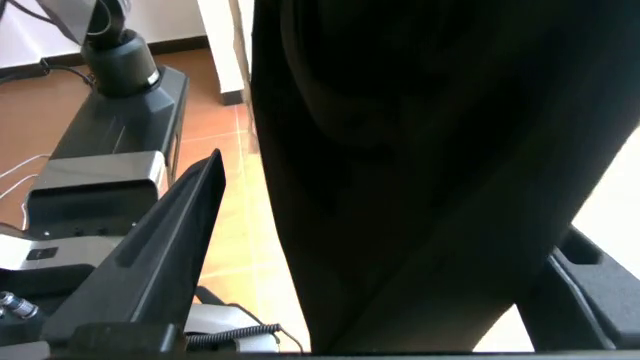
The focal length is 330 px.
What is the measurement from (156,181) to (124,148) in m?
0.073

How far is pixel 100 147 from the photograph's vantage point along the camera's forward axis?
411mm

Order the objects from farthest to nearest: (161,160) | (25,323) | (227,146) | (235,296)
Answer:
(227,146) > (235,296) > (161,160) > (25,323)

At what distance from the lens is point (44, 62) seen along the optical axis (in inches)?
80.10

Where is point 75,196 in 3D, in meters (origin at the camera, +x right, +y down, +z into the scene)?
(-0.282, 0.017, 0.370)

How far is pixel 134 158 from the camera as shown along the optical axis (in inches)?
15.73

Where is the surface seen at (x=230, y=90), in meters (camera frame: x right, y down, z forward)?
(-0.521, -0.544, 1.910)

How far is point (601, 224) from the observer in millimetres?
1000

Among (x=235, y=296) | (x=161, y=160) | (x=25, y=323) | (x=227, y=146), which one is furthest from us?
(x=227, y=146)

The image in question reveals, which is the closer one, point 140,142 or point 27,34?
point 140,142

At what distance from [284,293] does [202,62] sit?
1.753 m

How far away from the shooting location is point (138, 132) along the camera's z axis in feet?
1.414

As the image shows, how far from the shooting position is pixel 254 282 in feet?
3.784

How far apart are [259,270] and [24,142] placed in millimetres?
1513

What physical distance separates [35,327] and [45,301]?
0.028 m

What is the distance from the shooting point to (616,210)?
95.3 centimetres

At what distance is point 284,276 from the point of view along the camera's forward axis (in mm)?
1157

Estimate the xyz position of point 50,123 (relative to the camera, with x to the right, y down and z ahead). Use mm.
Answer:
(-1493, -328, 1770)

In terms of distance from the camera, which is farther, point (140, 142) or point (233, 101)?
point (233, 101)

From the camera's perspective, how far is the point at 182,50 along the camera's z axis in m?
2.339

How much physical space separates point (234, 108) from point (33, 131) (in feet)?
3.574

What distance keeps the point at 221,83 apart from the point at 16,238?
174.3cm

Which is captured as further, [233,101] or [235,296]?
[233,101]
